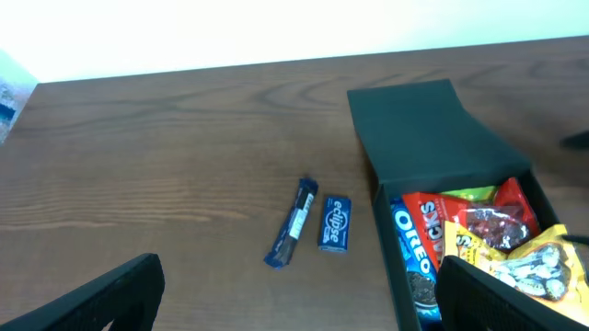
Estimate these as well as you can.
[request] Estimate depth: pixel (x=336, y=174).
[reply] 49.6 centimeters
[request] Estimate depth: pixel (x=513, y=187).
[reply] 39.2 centimeters
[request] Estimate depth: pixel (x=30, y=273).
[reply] 45.7 centimeters
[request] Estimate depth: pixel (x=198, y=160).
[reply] 53.4 centimeters
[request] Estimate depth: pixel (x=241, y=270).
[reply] 43.2 centimeters
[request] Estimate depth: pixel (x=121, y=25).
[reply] 59.5 centimeters
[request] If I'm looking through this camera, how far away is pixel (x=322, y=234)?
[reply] 42.5 centimeters
